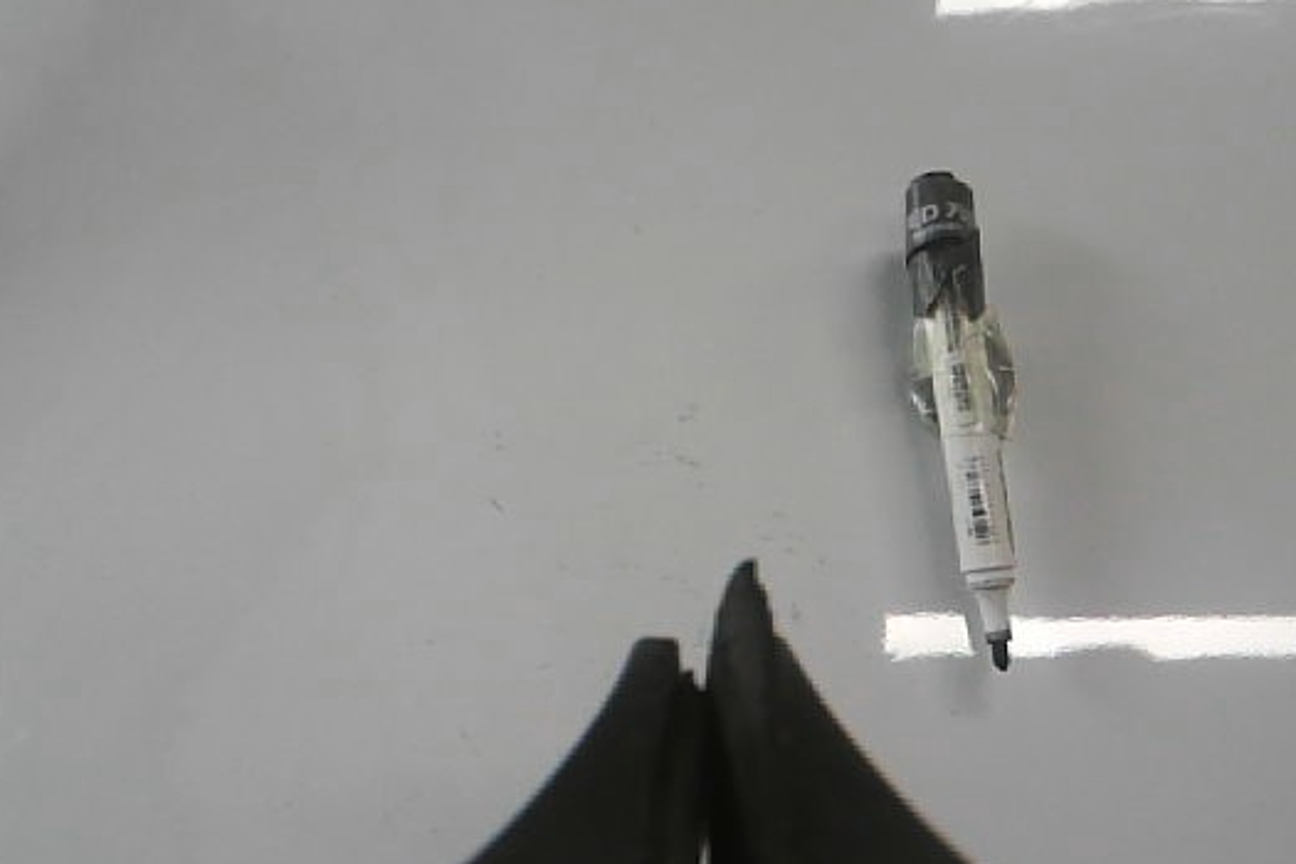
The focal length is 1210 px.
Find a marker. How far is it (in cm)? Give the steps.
Position in the image: (963, 371)
Opposite edges: (954, 175), (970, 590)
Span in pixels = √((970 − 954)² + (590 − 175)²) = 415 px
Actual span ≈ 11.4 cm
Depth = focal length × actual span ÷ span in pixels = 1210 × 11.4 ÷ 415 = 33.2 cm
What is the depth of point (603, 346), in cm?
36.4
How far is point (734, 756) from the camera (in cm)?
10.4
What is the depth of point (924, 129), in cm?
37.1
